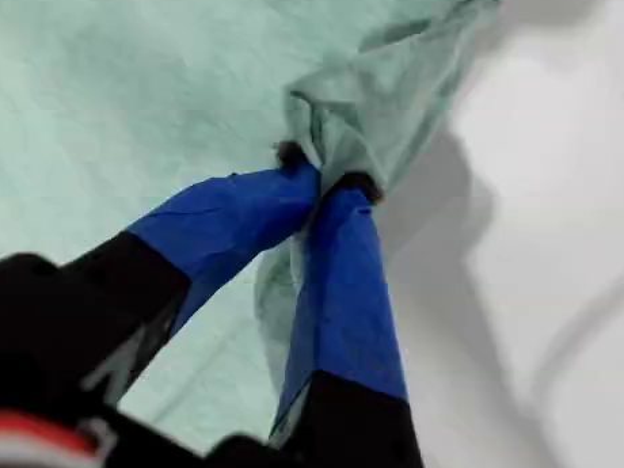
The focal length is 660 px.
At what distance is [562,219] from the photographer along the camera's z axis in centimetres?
21.8

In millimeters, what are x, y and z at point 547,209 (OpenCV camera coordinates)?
(77, -8, 218)

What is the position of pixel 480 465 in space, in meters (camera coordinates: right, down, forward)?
(0.065, 0.090, 0.257)

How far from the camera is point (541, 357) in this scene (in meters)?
0.234

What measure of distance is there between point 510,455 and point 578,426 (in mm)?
29

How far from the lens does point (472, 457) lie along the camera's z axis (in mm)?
258

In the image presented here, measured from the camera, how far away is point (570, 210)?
0.708 feet

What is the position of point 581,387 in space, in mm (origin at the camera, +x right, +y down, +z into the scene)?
(93, 53, 230)

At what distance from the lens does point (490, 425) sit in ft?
0.819

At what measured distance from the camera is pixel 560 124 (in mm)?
210

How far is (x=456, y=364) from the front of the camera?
0.815 ft

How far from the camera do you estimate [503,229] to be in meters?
0.225

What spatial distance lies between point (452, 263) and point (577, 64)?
7.7cm

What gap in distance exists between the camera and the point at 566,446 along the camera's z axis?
238 millimetres

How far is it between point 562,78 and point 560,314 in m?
0.079

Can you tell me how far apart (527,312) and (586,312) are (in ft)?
0.063
